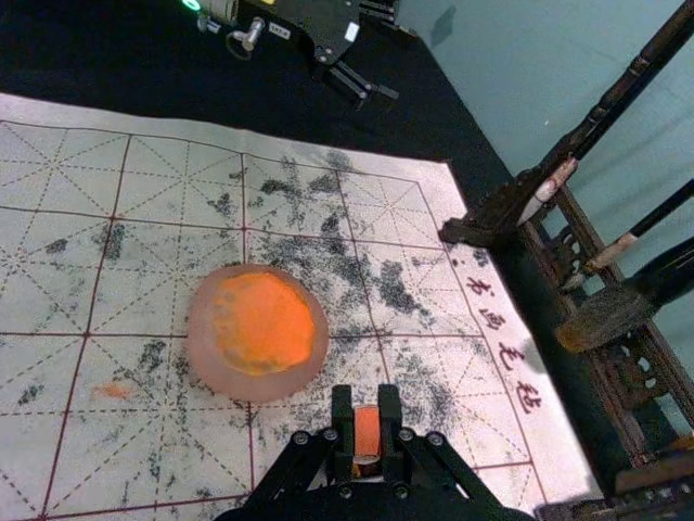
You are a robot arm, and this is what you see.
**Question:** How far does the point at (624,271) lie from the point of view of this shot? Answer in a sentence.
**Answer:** I'd say 16.0 inches.

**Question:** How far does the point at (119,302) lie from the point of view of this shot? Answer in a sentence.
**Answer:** I'd say 11.1 inches.

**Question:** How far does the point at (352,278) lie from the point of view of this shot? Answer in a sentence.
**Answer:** I'd say 14.2 inches.

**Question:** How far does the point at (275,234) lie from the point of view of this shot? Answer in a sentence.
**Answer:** I'd say 14.3 inches.

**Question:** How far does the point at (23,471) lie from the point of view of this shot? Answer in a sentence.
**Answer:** I'd say 8.3 inches.

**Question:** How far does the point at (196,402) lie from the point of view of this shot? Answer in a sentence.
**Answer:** I'd say 10.2 inches.

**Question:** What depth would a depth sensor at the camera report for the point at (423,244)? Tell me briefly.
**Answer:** Roughly 16.4 inches from the viewpoint.

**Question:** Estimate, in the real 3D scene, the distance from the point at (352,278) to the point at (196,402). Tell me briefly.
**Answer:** Looks like 6.2 inches.

